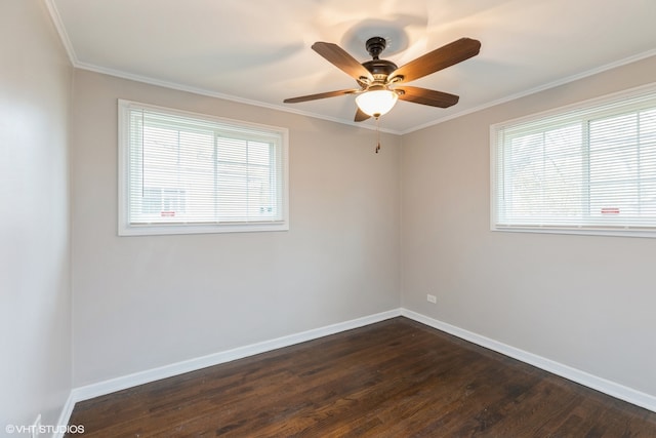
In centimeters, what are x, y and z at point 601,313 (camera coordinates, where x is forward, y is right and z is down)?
(245, 223, 77)

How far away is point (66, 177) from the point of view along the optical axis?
214 centimetres

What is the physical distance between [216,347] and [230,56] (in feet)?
8.38

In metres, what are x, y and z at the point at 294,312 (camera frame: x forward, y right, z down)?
(3.36, -0.37, 1.04)

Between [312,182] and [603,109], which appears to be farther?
[312,182]

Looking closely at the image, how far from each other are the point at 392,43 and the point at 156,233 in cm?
240

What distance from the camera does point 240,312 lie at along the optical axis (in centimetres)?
302

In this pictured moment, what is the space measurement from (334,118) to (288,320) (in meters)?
2.39

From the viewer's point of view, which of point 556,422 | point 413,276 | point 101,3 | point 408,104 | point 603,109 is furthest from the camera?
point 413,276

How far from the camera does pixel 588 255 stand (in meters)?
2.51

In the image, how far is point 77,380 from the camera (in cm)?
232

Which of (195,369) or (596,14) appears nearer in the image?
(596,14)

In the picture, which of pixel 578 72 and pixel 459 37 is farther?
pixel 578 72

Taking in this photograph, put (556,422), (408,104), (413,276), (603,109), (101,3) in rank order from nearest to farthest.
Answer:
(101,3) → (556,422) → (603,109) → (408,104) → (413,276)

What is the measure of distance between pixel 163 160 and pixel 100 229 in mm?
746

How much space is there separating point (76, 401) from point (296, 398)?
5.45ft

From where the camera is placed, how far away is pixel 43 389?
1667mm

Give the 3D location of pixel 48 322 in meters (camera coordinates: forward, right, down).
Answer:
(1.76, -1.64, 0.61)

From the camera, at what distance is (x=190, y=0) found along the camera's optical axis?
1.67m

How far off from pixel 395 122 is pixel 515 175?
1.50 meters

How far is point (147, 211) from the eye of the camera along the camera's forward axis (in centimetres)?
260

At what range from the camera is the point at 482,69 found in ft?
7.95

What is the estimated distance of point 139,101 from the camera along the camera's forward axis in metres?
2.55
